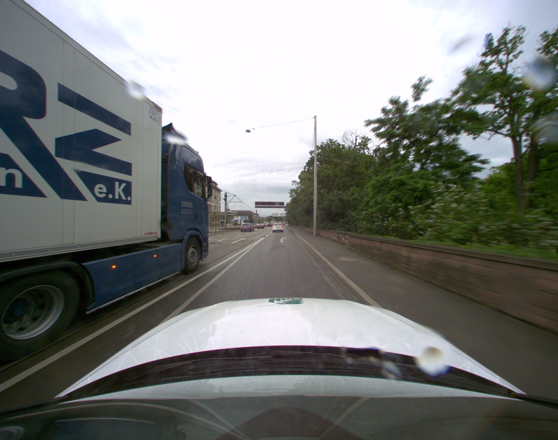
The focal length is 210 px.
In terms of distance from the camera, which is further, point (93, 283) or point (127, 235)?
point (127, 235)

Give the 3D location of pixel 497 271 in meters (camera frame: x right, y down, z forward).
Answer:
(3.39, 0.82, 3.30)

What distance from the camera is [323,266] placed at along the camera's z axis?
6.78 m

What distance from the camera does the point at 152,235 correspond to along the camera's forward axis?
539 cm

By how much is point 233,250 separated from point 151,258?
6199mm

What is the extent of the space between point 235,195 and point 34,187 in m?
43.5

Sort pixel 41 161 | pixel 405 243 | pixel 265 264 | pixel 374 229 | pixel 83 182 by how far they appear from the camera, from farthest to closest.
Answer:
1. pixel 374 229
2. pixel 265 264
3. pixel 405 243
4. pixel 83 182
5. pixel 41 161

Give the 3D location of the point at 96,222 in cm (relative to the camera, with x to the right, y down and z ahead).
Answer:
(-281, 6, 316)

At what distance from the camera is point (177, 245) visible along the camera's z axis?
5378 millimetres

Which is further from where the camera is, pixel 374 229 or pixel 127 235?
pixel 374 229

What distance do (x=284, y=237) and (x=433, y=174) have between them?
12090mm

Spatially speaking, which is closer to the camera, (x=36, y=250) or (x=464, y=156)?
(x=36, y=250)

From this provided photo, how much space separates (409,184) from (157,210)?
31.0 feet

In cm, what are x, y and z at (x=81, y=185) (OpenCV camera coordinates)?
(-284, -47, 294)

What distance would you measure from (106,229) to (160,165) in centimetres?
201

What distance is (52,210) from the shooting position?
260 centimetres

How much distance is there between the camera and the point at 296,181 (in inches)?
1688

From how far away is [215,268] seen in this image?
6.60 metres

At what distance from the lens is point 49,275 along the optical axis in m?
2.55

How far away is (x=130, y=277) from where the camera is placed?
3.85 m

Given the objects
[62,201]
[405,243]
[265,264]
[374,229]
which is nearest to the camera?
[62,201]

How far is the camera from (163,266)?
4.86 metres

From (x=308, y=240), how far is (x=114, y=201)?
1284 cm
